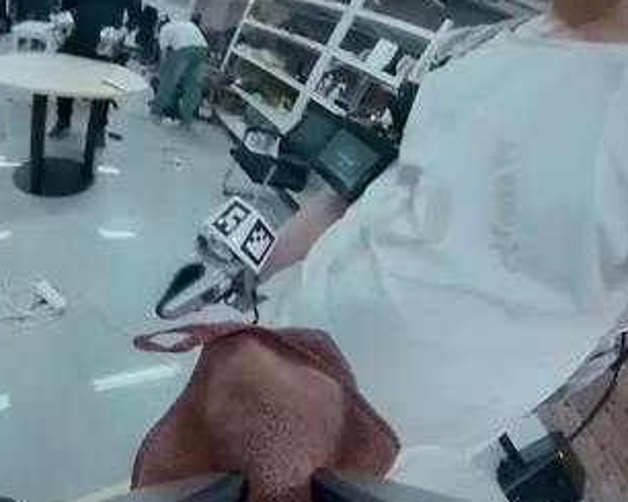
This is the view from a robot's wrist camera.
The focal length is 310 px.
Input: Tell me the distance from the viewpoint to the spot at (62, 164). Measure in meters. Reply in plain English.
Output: From the lens, the spot at (62, 164) is about 1.814 meters away.
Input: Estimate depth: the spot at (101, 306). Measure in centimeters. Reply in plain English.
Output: From the lens, the spot at (101, 306) is about 121.0 centimeters away.
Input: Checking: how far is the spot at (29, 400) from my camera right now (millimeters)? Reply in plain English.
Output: Relative to the camera, the spot at (29, 400) sits at a depth of 745 millimeters.
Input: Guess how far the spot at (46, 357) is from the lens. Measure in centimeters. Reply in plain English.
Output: From where the picture was taken, the spot at (46, 357) is about 89.6 centimeters away.
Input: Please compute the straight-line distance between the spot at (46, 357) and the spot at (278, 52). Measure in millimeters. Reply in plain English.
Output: The vector from the spot at (46, 357) to the spot at (278, 52) has a length of 4106 millimeters.
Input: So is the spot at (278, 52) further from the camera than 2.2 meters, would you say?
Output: Yes.
